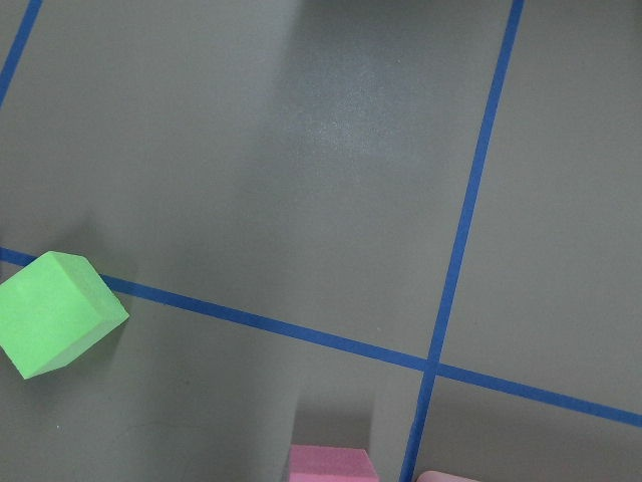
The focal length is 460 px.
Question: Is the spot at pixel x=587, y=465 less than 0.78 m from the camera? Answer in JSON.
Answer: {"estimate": true}

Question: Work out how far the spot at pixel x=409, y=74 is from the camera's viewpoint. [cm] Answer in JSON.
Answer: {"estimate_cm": 40.5}

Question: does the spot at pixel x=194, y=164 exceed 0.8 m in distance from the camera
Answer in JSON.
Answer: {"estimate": false}

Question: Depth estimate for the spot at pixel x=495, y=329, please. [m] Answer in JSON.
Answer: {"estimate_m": 0.385}

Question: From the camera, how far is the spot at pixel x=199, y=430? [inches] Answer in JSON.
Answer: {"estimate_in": 14.2}

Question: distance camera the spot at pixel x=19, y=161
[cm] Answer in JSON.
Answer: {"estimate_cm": 37.4}

